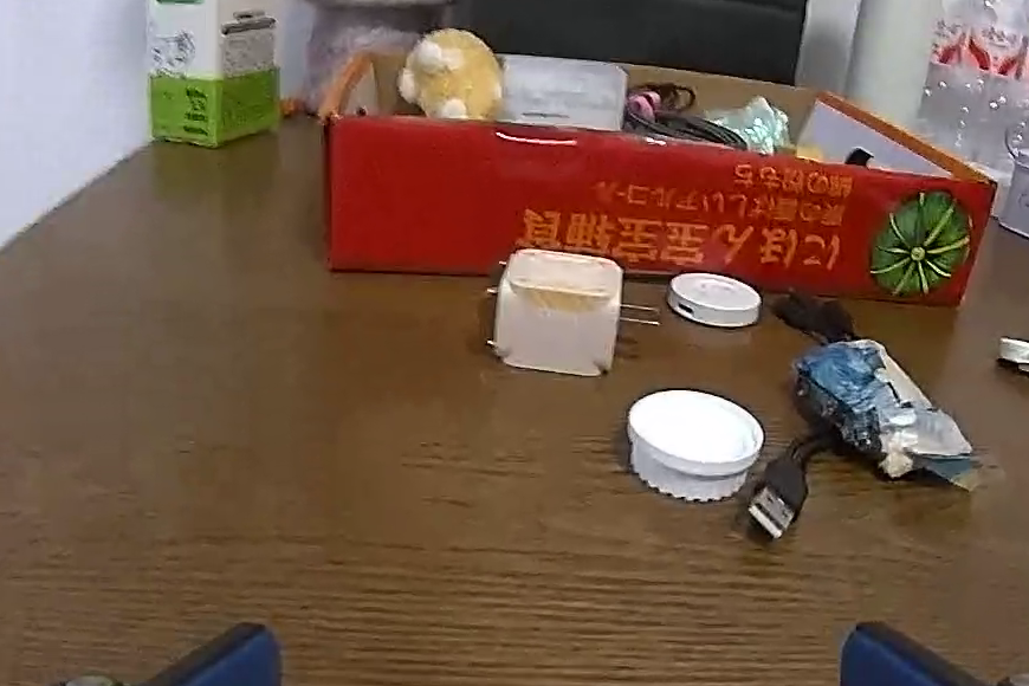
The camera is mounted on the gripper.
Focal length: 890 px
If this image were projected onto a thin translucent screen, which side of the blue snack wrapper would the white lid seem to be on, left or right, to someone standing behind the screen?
Right

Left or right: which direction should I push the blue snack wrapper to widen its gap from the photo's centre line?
Right

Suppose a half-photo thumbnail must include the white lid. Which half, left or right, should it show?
Right

